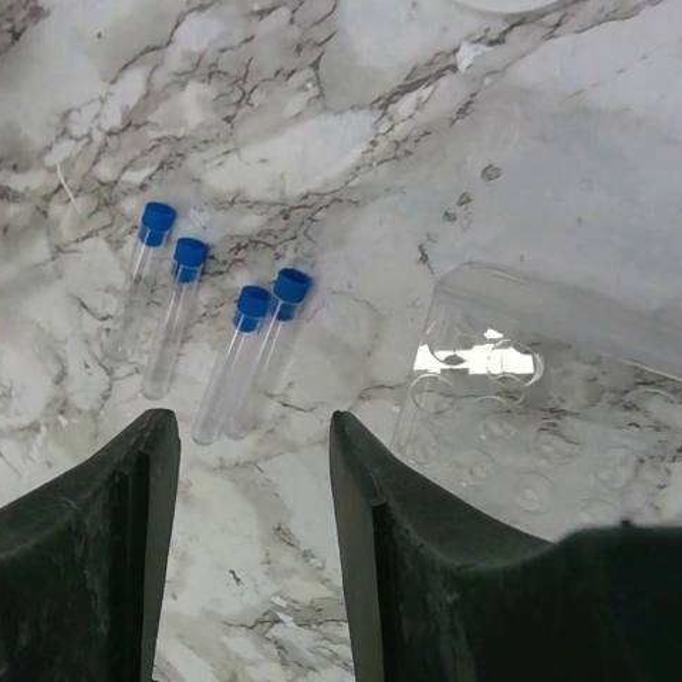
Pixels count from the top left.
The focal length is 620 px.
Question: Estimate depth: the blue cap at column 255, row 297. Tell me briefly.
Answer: The distance between the lens and the blue cap at column 255, row 297 is 10 in.

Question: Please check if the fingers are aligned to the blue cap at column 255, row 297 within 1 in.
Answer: No.

